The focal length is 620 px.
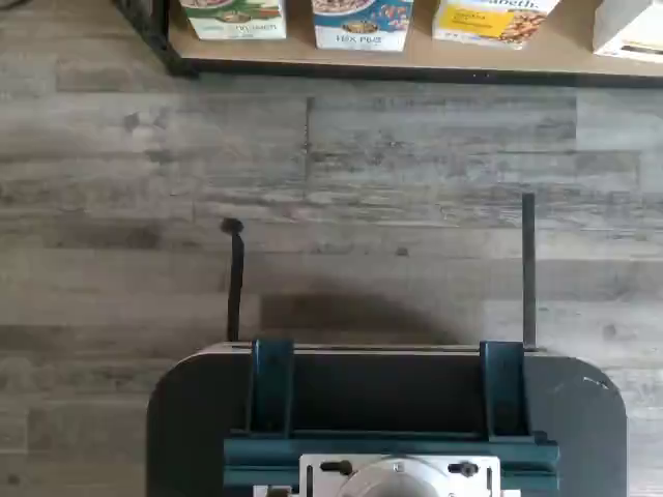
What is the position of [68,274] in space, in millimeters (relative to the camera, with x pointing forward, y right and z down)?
(1001, -432, 24)

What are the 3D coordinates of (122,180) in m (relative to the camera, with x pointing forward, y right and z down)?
(1.000, -0.347, -0.126)

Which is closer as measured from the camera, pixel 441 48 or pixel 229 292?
pixel 441 48

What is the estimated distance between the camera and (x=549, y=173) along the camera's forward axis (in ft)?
3.22

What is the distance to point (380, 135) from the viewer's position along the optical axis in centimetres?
98.9

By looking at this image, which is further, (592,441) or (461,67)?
(461,67)

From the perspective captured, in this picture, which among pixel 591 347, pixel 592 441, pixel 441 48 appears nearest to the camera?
pixel 592 441

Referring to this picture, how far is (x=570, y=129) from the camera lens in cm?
98.3

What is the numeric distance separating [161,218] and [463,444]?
619mm

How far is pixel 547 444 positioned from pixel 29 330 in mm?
802

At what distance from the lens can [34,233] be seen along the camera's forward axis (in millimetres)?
1003

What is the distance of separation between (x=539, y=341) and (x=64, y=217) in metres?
0.78

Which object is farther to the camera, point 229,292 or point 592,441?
point 229,292

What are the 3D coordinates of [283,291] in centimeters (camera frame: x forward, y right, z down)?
(99.1, -9.1, 5.0)

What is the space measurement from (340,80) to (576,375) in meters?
0.58

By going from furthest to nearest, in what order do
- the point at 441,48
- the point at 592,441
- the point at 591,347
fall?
the point at 591,347 → the point at 441,48 → the point at 592,441

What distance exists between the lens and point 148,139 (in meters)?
1.00

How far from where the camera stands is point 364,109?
0.99 metres

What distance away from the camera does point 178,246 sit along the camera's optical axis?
1.00m

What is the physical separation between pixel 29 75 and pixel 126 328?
43.4 centimetres

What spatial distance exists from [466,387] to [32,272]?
0.72 m

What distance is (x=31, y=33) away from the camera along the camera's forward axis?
3.301ft

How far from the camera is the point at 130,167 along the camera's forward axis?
999 mm
